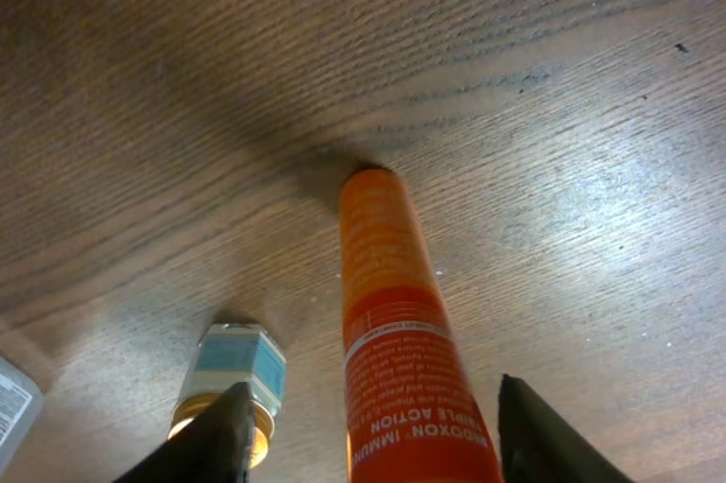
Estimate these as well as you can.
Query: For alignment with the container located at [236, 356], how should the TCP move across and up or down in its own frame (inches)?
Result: 2.0 in to the left, then 1.9 in down
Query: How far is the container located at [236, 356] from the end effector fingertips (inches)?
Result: 4.1 in
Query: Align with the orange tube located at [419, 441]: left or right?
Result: Right
